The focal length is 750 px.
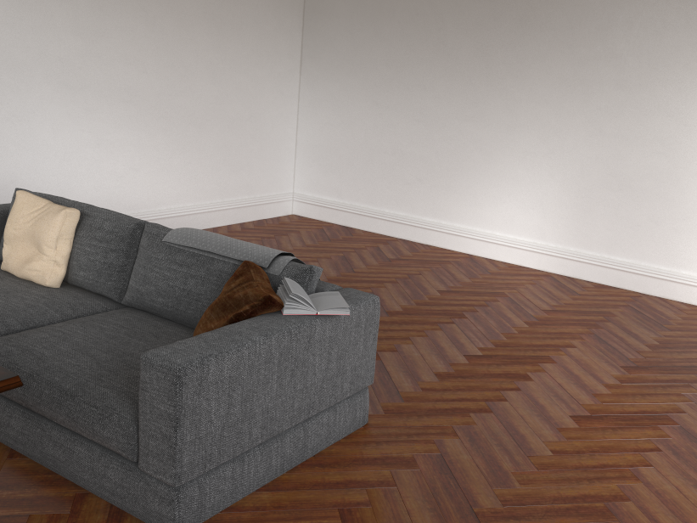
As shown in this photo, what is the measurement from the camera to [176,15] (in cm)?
666

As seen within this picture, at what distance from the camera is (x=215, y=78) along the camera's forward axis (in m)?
7.18

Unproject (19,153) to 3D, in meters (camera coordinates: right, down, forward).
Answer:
(-2.43, -0.80, 5.74)

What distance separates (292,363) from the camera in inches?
118

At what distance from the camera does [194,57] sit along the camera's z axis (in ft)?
22.7

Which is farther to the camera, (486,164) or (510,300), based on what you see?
(486,164)

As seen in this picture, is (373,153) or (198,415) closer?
(198,415)

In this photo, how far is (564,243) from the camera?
6.74 m

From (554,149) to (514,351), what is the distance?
2.61m

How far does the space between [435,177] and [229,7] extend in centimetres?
250

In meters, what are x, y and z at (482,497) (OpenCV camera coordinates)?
(0.55, 0.97, 3.03)

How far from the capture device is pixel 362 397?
352 centimetres

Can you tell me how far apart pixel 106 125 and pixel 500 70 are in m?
3.46

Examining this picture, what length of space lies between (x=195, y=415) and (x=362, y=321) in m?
1.01

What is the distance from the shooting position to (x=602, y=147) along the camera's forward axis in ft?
21.1

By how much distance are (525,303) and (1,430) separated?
153 inches

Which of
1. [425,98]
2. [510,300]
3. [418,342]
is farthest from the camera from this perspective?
[425,98]

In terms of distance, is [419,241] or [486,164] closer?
[486,164]

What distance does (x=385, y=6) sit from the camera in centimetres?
743

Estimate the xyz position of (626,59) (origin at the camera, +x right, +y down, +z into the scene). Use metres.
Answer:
(2.30, -1.67, 6.20)

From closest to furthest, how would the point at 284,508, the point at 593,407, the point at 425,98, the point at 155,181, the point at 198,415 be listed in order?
1. the point at 198,415
2. the point at 284,508
3. the point at 593,407
4. the point at 155,181
5. the point at 425,98

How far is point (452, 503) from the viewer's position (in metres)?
2.97

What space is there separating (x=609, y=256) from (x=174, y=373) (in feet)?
16.3
